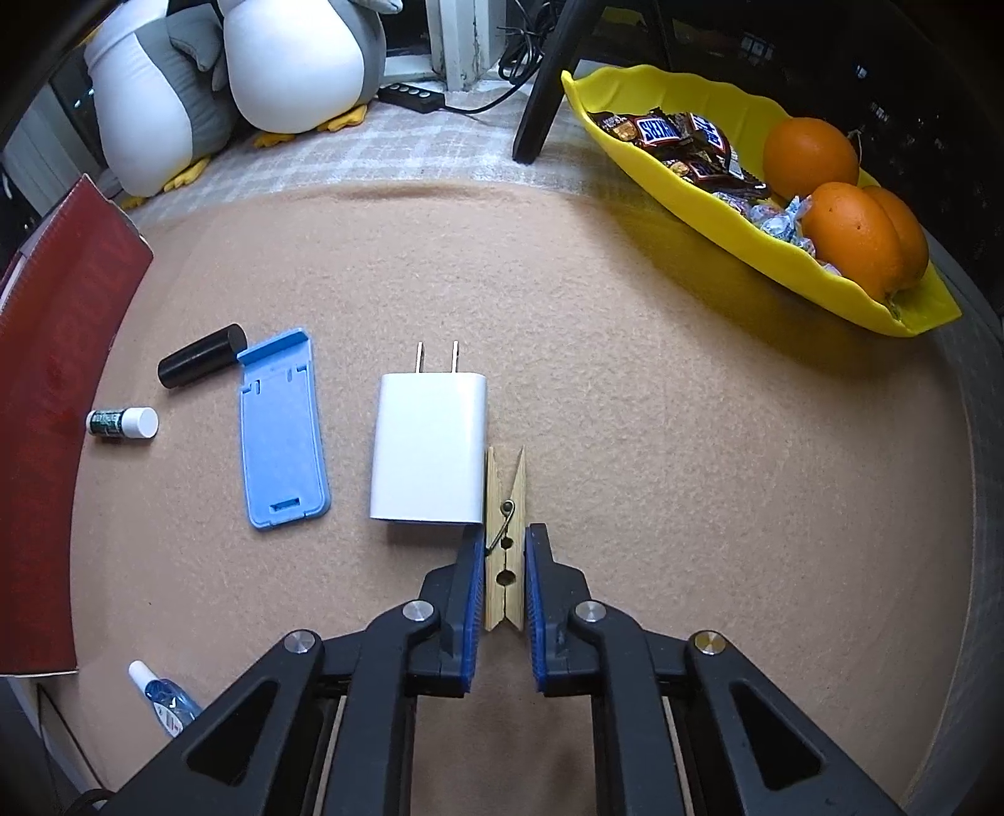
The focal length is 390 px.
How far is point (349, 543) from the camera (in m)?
0.13
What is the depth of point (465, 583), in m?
0.09
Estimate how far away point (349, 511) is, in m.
0.13
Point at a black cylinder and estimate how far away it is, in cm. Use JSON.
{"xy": [218, 349], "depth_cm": 13.5}
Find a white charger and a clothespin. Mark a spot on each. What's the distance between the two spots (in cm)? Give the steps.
White charger: at (430, 417), depth ≈ 11.7 cm
Clothespin: at (503, 514), depth ≈ 12.7 cm
Difference in the image plane ≈ 3.8 cm
Depth difference = 12.7 - 11.7 = 1.0 cm
Total distance = √(difference in the image plane² + depth difference²) = √(3.8² + 1.0²) = 3.9 cm
